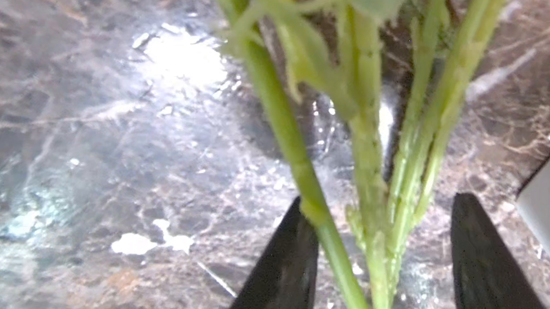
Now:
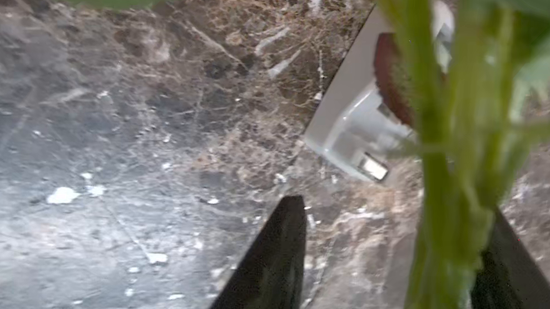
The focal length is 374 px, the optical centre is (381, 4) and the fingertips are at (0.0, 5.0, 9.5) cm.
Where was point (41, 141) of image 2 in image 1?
[84, 174]
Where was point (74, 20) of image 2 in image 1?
out of view
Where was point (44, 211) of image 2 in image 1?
[112, 260]
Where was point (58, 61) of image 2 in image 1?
[78, 54]
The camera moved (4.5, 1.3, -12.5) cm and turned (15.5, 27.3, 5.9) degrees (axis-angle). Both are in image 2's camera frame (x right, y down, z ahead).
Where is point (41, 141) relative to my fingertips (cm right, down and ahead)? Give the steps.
Same point in image 1: (84, 174)
Lens distortion: small
With the camera's turn undone = (84, 174) rotated by (-15.5, -27.3, -5.9) degrees = (-675, 740)
Shift in x = -675 − 41 = -716 px
Pixels from centre = -675 − 381 = -1056 px
Depth = (focal length × move right − pixels from centre × move ahead) ÷ shift = (374 × 4.5 − (-1056) × (-12.5)) ÷ (-716) = (1683 − 13200) ÷ (-716) = -11517 ÷ (-716) = 16.1 cm
Right of the camera ≈ -14.7 cm
Down from the camera ≈ 5.5 cm
From the fingertips = (right, down, depth) − fingertips = (-14.7, 5.5, 16.1) − (0.0, 5.0, 9.5) = (-14.7, 0.5, 6.6) cm
Is that point where the fingertips would close? no
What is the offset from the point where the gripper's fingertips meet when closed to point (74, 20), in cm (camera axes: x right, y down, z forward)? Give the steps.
Same point in image 1: out of view, so can't triangulate
Depth ≈ 16.5 cm
Right of the camera = (x − centre x) × depth ÷ focal length = (74 − 381) × 16.5 ÷ 374 = -13.5 cm
Down from the camera = (y − centre y) × depth ÷ focal length = (20 − 4) × 16.5 ÷ 374 = 0.7 cm
From the fingertips = (right, down, depth) − fingertips = (-13.5, 0.7, 16.5) − (0.0, 5.0, 9.5) = (-13.5, -4.3, 7.0) cm
Is that point where the fingertips would close? no
